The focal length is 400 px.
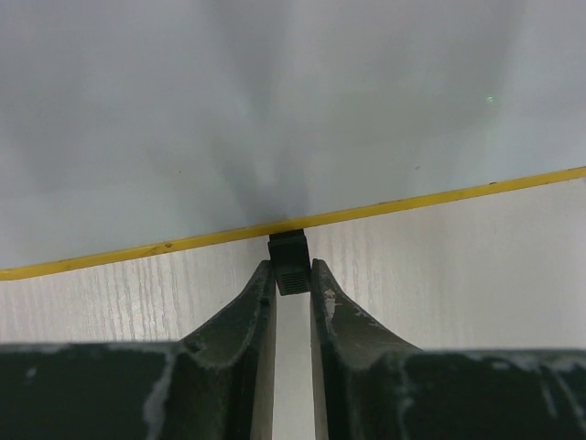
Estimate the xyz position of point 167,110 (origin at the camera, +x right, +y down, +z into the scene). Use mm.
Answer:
(-48, -41, 150)

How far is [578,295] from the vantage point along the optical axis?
0.593 ft

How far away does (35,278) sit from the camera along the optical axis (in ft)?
0.51

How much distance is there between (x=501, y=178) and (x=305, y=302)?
0.339 feet

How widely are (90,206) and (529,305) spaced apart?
7.68 inches

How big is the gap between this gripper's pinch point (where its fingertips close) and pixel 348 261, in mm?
30

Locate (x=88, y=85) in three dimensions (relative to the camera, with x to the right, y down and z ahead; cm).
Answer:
(-7.4, -4.8, 14.3)

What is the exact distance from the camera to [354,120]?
0.510 feet

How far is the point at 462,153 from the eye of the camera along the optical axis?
0.17 meters

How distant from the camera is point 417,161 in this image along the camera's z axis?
167 mm

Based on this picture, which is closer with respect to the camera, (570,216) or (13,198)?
(13,198)

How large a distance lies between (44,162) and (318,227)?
0.360 feet

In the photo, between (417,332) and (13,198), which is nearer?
(13,198)

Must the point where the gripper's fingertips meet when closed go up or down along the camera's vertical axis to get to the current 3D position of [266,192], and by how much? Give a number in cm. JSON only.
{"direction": "up", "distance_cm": 3.0}

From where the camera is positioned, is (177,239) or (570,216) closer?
(177,239)

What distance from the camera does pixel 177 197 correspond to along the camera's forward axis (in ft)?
0.53

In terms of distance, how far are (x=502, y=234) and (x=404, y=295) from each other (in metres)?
0.05

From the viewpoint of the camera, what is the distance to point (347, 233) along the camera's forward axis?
0.17 meters

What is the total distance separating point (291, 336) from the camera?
0.542 ft

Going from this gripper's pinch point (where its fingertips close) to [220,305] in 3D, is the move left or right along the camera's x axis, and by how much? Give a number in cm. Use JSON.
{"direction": "left", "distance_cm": 3.0}

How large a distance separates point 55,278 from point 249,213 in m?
0.08

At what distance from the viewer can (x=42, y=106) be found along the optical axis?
144 mm

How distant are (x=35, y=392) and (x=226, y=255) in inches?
5.13

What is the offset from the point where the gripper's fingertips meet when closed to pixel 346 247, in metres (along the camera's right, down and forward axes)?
(0.022, -0.007, 0.019)

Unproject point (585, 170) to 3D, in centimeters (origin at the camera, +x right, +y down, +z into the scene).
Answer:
(13.4, -2.3, 17.7)
